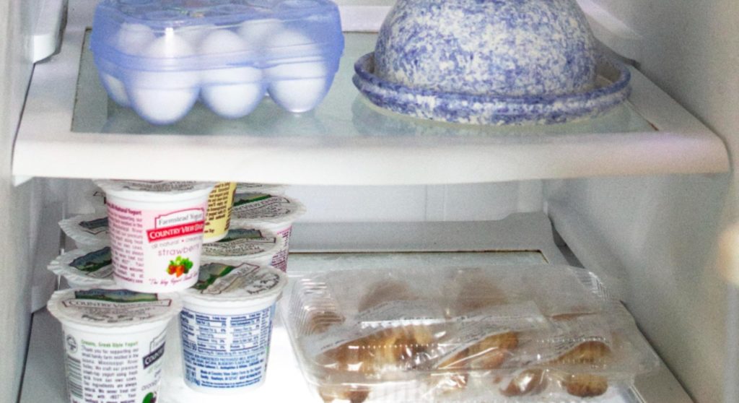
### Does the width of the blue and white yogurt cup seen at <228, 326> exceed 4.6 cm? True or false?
true

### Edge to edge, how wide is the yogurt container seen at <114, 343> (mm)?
74 mm

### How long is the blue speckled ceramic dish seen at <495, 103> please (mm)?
171 mm

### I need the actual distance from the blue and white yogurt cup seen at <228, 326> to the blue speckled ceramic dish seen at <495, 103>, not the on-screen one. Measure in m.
0.235 m

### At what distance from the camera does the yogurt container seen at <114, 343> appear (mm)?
957 mm

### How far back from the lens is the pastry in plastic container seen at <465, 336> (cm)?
104.4 cm

